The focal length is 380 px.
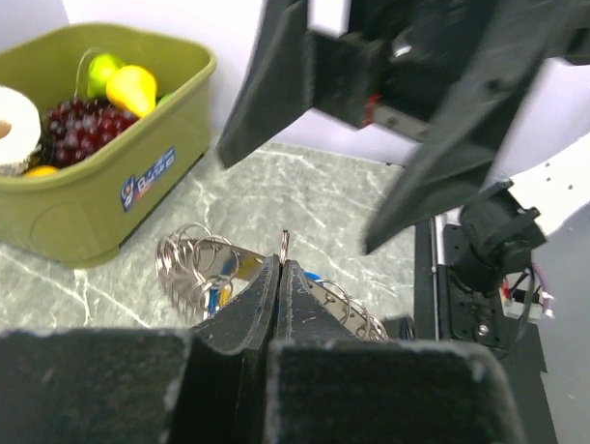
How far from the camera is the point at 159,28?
2.205ft

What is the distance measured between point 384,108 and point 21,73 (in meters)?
0.590

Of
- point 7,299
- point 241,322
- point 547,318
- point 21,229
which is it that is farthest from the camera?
point 547,318

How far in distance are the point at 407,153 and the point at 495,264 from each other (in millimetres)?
325

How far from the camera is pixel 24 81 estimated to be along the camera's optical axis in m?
0.564

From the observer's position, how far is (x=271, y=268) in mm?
131

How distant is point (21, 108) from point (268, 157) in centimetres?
36.8

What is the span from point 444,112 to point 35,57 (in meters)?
0.652

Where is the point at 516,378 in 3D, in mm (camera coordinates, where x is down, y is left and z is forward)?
(181, -255, 428)

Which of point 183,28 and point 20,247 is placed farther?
point 183,28

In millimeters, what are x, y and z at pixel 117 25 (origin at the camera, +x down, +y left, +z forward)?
(-326, 296, 626)

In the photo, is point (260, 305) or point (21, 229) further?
point (21, 229)

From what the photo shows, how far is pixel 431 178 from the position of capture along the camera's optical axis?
0.153 metres

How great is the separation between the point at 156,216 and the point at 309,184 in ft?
0.823

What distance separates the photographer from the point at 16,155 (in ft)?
1.458

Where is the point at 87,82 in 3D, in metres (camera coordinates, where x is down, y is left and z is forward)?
(-0.237, 0.354, 0.643)

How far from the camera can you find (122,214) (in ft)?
1.556

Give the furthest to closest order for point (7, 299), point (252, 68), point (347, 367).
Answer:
point (7, 299)
point (252, 68)
point (347, 367)

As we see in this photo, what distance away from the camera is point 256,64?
191 mm

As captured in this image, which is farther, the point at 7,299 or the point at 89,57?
the point at 89,57

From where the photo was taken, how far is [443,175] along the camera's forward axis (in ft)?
0.521

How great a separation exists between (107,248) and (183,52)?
13.56 inches

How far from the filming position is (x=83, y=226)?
43.1 cm
